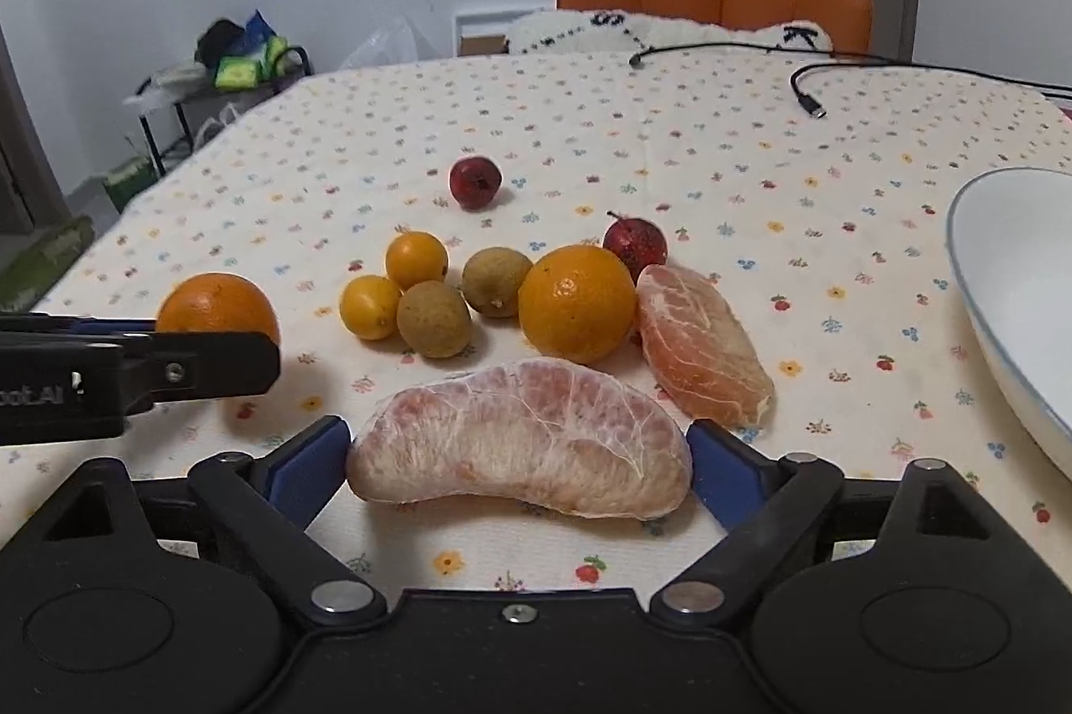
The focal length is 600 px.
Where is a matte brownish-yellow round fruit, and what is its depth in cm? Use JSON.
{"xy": [432, 318], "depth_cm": 19.8}
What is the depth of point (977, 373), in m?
0.167
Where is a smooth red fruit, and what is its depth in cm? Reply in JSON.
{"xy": [472, 180], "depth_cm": 27.8}
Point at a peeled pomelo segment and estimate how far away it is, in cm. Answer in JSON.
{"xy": [700, 354], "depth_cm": 16.9}
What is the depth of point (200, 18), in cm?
173.4
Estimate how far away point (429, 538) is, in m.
0.151
